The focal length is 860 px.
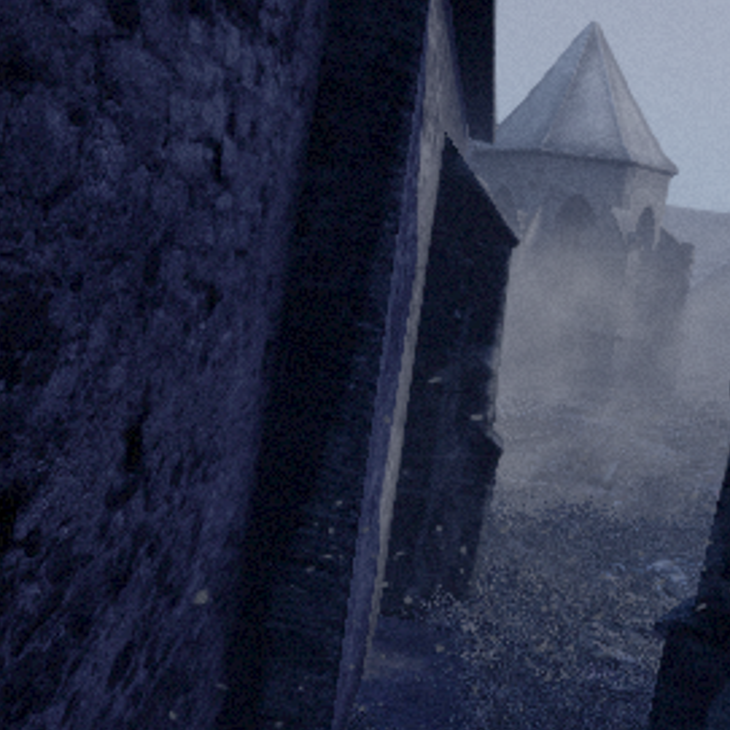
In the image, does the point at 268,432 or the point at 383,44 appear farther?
the point at 268,432

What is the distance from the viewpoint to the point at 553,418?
75.6 feet

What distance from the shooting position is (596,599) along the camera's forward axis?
11.0m

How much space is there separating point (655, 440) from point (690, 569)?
9.62 m

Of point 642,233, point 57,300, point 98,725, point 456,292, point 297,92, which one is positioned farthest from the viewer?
point 642,233

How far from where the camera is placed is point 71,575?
3098 millimetres

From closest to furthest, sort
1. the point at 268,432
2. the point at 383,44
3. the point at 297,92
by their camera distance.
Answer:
the point at 297,92, the point at 383,44, the point at 268,432

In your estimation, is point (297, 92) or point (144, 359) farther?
point (297, 92)

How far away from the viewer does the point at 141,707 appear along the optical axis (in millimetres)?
4316

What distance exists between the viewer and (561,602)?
10.8 meters

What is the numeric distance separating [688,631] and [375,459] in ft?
8.76

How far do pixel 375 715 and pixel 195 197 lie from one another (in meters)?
5.81

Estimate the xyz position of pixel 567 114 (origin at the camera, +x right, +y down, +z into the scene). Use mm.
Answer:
(6450, -7960, 26321)

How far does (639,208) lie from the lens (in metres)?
26.3

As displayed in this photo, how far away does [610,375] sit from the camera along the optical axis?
25.6 m

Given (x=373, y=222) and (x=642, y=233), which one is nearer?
(x=373, y=222)

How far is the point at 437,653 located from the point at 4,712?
7815 millimetres

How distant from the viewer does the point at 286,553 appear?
6.55 meters

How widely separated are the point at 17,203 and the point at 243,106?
204 centimetres

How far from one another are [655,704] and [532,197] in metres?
21.6

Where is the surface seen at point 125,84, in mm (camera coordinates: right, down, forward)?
(-771, -925, 2856)

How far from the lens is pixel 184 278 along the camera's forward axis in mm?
3744

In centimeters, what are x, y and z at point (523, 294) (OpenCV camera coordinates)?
(504, -224, 2639)
